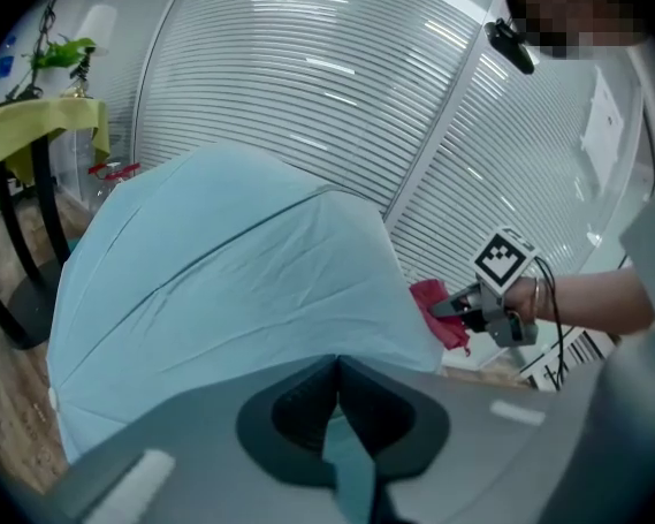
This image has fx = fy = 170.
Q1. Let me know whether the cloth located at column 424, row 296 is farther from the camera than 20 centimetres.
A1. Yes

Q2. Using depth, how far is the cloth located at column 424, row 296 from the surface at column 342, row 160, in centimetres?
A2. 41.5 centimetres

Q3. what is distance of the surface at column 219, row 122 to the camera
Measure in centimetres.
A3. 42.9 centimetres

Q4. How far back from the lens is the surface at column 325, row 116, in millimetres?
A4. 406 millimetres

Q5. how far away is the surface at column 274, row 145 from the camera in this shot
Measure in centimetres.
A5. 45.6 centimetres

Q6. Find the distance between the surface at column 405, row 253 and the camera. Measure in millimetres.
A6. 569 millimetres

